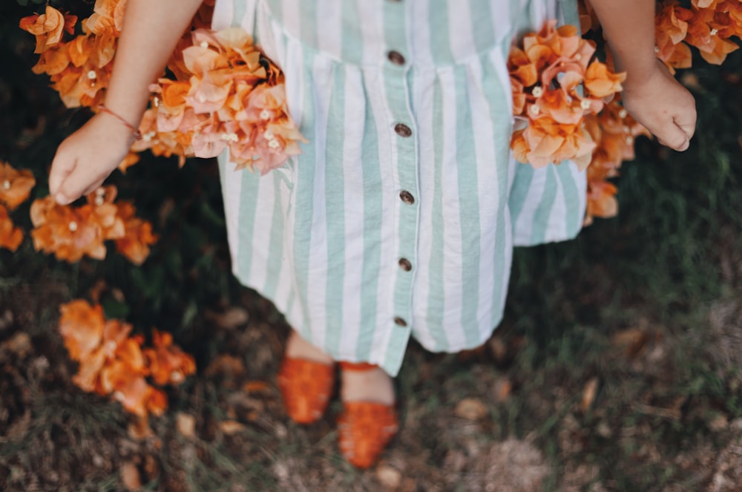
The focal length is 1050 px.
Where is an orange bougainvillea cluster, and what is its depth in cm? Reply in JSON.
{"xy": [221, 105], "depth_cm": 86.1}
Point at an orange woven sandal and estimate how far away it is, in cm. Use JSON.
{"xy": [365, 427], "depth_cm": 120.8}
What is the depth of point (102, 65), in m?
0.940
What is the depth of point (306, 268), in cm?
97.3
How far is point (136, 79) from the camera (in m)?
0.876
